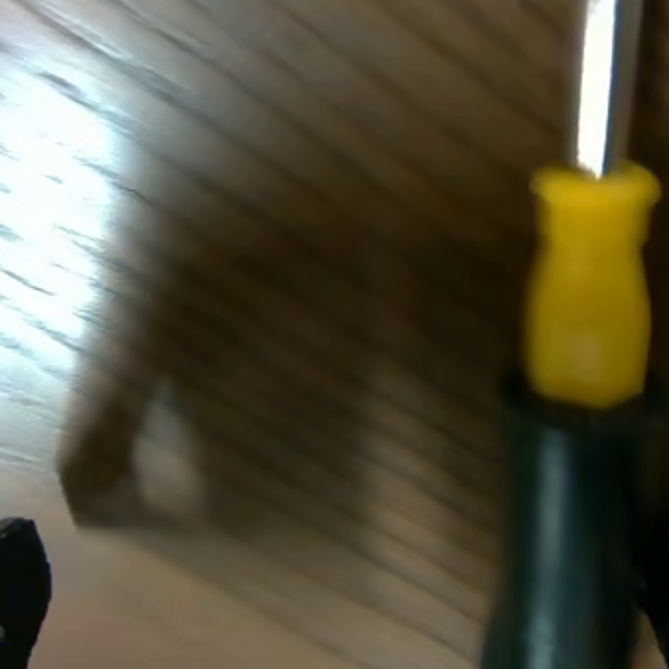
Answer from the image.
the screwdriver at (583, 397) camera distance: 7 cm.
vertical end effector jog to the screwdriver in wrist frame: Up by 3 cm.
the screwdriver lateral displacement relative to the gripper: Right by 3 cm.
